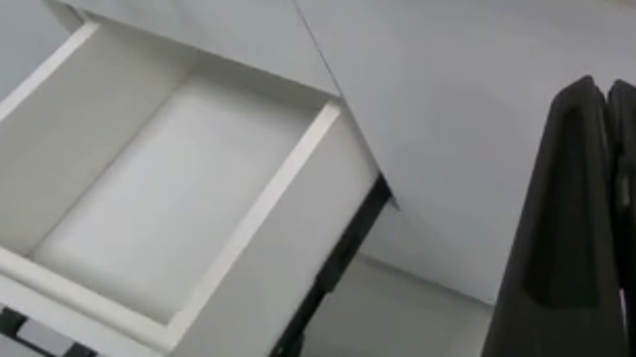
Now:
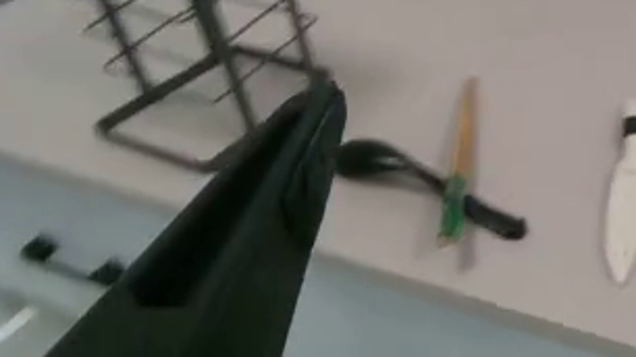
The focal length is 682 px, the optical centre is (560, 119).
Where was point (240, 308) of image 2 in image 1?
on the gripper
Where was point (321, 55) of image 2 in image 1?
out of view
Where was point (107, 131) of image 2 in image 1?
out of view
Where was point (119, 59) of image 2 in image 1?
out of view
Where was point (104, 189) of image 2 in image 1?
out of view
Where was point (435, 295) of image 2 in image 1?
out of view
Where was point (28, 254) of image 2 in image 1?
out of view
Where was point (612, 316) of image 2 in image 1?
out of view
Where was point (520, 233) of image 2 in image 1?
out of view
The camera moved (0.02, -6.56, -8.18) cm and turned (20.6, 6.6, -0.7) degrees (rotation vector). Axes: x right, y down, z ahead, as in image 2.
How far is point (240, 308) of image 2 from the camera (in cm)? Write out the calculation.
Match in image 1: it moves with the camera, so can't triangulate
Depth ≈ 8.0 cm
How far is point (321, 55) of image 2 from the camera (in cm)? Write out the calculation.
Match in image 1: out of view, so can't triangulate
Depth ≈ 61.8 cm
